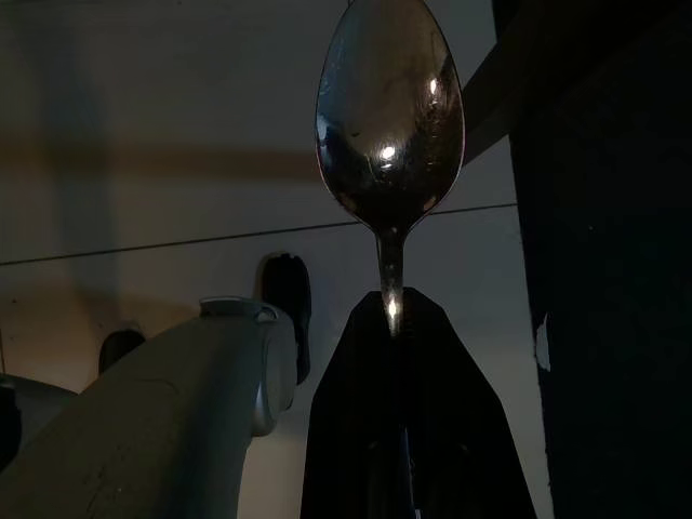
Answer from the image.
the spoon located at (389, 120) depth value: 0.106 metres
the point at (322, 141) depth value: 0.112 metres
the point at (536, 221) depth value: 0.648 metres
